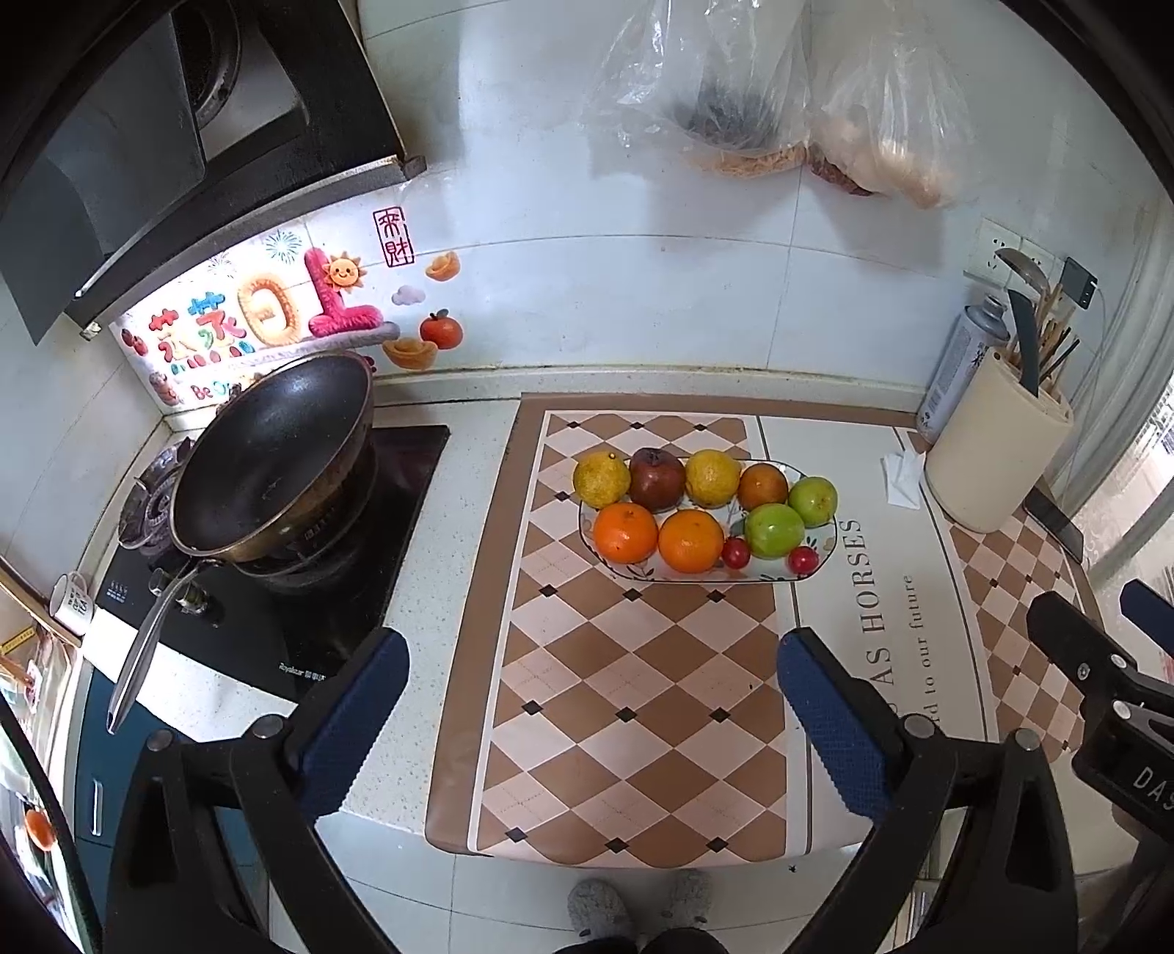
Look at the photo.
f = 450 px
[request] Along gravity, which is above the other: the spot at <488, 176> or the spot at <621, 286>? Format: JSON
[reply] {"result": "spot at <488, 176>"}
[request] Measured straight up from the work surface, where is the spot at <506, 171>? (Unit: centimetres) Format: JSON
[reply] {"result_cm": 32.0}
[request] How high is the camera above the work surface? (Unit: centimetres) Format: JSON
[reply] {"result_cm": 40.2}
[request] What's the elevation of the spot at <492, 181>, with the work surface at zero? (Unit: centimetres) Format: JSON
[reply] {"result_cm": 31.2}
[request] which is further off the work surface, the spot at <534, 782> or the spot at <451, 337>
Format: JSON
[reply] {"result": "spot at <451, 337>"}
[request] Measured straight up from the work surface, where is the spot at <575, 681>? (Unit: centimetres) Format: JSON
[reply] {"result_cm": 0.0}
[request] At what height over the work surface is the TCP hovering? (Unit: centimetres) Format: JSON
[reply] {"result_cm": 27.8}
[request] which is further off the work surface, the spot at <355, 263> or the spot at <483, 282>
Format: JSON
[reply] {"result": "spot at <355, 263>"}
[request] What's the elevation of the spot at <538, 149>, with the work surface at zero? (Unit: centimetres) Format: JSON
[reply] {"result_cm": 34.3}
